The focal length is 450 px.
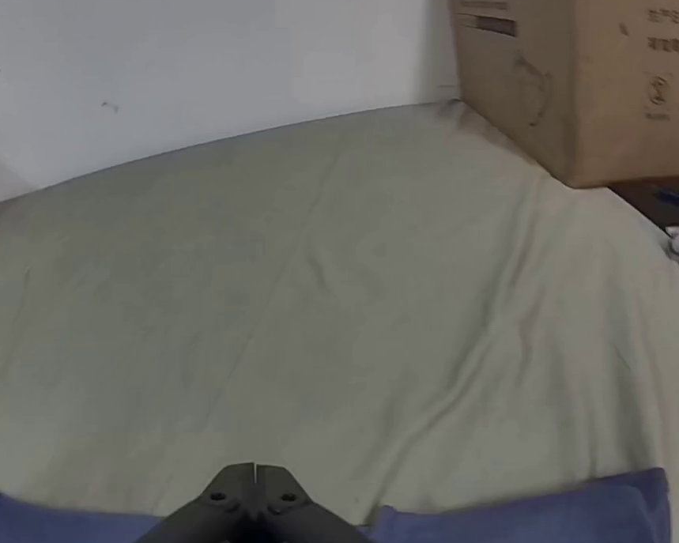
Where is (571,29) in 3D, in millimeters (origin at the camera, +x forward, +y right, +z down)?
(509, 326, -317)

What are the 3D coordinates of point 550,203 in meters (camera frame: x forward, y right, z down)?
(0.579, 0.292, -0.092)

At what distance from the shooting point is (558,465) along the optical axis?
0.27 meters

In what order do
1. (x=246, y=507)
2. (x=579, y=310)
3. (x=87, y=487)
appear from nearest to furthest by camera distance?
1. (x=246, y=507)
2. (x=87, y=487)
3. (x=579, y=310)

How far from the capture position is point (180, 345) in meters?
0.43

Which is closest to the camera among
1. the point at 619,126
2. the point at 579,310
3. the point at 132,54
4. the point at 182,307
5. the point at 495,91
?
the point at 579,310

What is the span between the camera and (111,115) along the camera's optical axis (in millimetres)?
1097

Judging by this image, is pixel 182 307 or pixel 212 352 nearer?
pixel 212 352

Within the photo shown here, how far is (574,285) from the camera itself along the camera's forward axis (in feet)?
1.41

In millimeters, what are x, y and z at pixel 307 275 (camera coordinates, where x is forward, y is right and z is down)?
(513, -36, 4)

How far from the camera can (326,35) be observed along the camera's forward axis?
1.04 metres

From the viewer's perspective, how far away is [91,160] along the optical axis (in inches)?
45.55

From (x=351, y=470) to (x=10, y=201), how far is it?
132.7 centimetres

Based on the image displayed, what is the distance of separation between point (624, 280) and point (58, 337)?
64.9cm

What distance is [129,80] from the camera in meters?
1.05

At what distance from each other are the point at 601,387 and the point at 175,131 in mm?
1154

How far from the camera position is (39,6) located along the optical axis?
89.8 cm

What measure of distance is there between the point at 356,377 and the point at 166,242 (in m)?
0.41

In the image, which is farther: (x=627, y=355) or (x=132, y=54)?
(x=132, y=54)

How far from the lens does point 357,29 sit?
3.411 feet

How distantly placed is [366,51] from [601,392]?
3.290 feet

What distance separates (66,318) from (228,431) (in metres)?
0.32

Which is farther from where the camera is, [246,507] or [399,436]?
[399,436]
